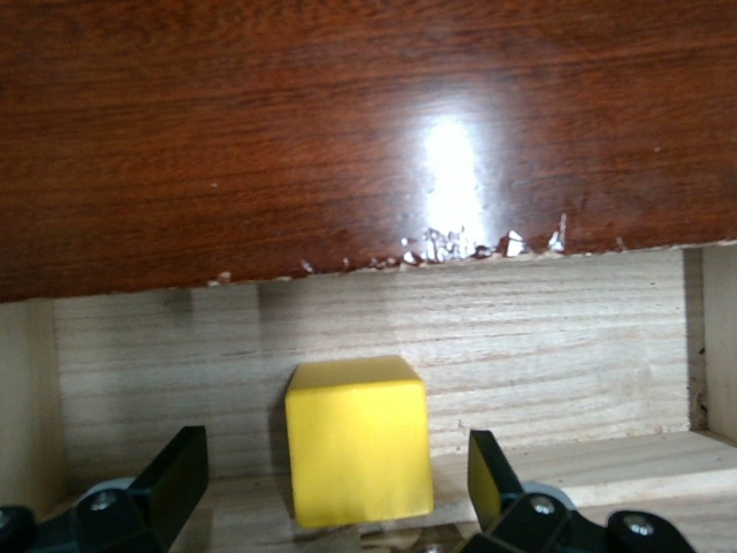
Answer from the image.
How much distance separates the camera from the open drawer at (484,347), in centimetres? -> Approx. 21.0cm.
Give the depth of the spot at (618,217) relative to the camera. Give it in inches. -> Approx. 4.8in.
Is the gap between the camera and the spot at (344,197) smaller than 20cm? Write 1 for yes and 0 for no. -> 1
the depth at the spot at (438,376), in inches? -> Approx. 8.2in.
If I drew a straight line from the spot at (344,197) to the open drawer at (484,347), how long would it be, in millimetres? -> Approx. 123mm.
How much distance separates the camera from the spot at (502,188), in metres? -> Approx. 0.120m.
